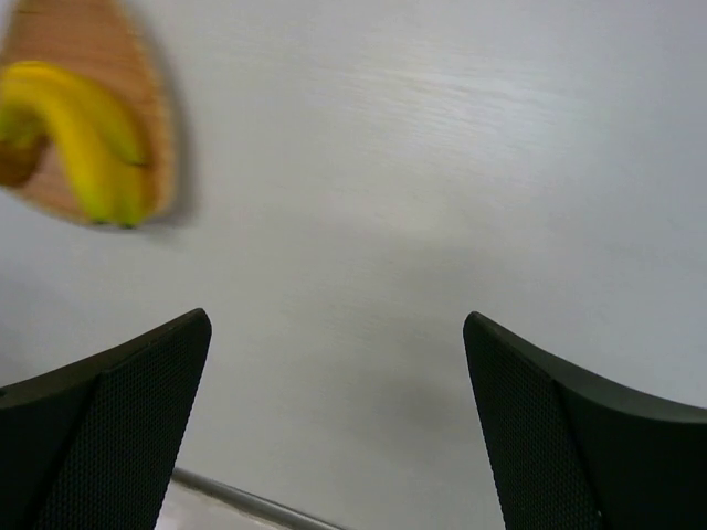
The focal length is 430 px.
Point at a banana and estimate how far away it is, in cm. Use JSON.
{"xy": [116, 122], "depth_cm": 34.5}
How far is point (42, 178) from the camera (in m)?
0.401
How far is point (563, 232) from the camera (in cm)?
31.5
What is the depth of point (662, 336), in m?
0.309
